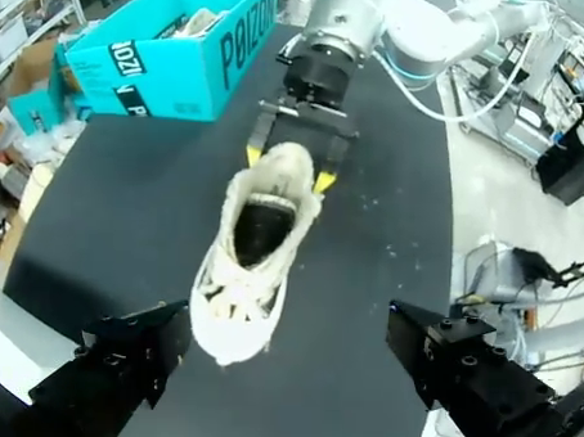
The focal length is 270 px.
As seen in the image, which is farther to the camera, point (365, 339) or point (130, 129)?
point (130, 129)

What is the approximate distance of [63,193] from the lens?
325mm

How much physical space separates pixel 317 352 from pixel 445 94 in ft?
6.800

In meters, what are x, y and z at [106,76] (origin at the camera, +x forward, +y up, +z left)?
(0.308, 0.220, 0.290)

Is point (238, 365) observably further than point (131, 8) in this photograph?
No

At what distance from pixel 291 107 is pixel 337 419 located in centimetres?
38.8

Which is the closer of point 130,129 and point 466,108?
point 130,129

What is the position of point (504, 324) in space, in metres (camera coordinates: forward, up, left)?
(0.698, -0.386, -0.764)

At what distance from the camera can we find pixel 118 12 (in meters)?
0.357

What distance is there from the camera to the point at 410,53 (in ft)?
1.061

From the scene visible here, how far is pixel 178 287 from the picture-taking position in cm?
29.9

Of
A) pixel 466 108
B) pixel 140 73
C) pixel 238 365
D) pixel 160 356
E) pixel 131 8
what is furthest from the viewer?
pixel 466 108

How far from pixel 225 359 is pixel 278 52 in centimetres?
57.9

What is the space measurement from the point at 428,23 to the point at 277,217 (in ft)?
1.174

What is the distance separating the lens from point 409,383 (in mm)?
277

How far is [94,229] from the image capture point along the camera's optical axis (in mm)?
312

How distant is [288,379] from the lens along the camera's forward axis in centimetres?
27.0

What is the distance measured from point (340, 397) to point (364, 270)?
163 mm

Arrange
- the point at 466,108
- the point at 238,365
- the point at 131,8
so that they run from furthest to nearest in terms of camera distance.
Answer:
the point at 466,108 → the point at 131,8 → the point at 238,365

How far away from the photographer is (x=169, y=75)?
31.3 centimetres

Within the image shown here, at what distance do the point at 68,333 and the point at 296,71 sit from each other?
0.444 metres

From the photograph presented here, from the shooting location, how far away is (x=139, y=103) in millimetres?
367

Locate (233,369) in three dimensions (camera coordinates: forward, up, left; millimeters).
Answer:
(268, -170, 65)
